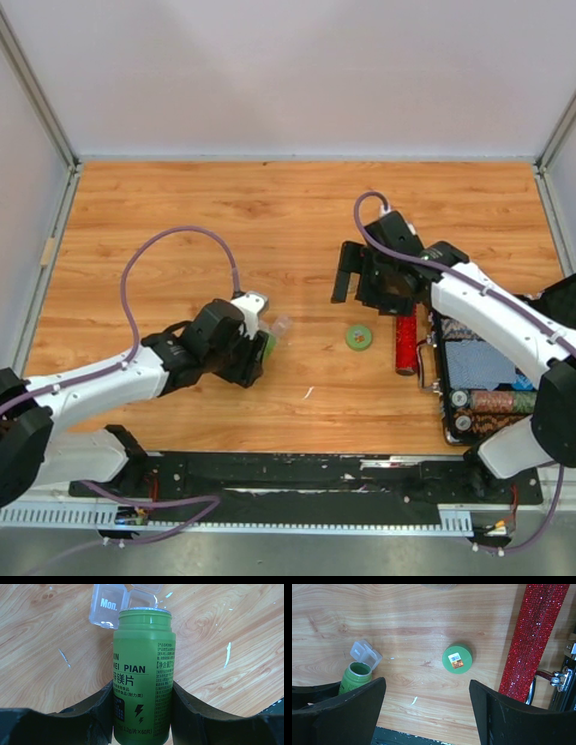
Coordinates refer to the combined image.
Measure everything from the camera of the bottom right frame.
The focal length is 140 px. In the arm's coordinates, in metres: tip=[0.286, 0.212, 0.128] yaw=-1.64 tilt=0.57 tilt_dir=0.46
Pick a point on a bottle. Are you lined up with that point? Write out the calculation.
Bottle: pixel (356, 676)
Where the gripper would land: (447, 653)
Error right in the picture ≈ -0.153 m
Error up in the picture ≈ -0.042 m
Picture right, in the arm's axes = (cos(yaw), sin(yaw)) = (cos(-1.64), sin(-1.64)) = (-0.069, -0.998)
Picture up, in the arm's axes = (-sin(yaw), cos(yaw)) = (0.998, -0.069)
Move = error right × picture right + error up × picture up = -0.153 × (-0.069, -0.998) + (-0.042) × (0.998, -0.069) = (-0.031, 0.156) m
Target = tip + move = (0.286, 0.212) + (-0.031, 0.156) = (0.255, 0.368) m
Distance to move = √((-0.031)² + 0.156²) = 0.159 m
Lined up (within 0.02 m)? 0.159 ≥ 0.02, so no
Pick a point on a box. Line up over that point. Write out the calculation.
Box: pixel (365, 653)
Where the gripper would land: (447, 653)
Error right in the picture ≈ -0.163 m
Error up in the picture ≈ -0.014 m
Picture right, in the arm's axes = (cos(yaw), sin(yaw)) = (cos(-1.64), sin(-1.64)) = (-0.069, -0.998)
Picture up, in the arm's axes = (-sin(yaw), cos(yaw)) = (0.998, -0.069)
Move = error right × picture right + error up × picture up = -0.163 × (-0.069, -0.998) + (-0.014) × (0.998, -0.069) = (-0.003, 0.164) m
Target = tip + move = (0.286, 0.212) + (-0.003, 0.164) = (0.283, 0.376) m
Distance to move = √((-0.003)² + 0.164²) = 0.164 m
Lined up before the move (within 0.02 m)? 0.164 ≥ 0.02, so no
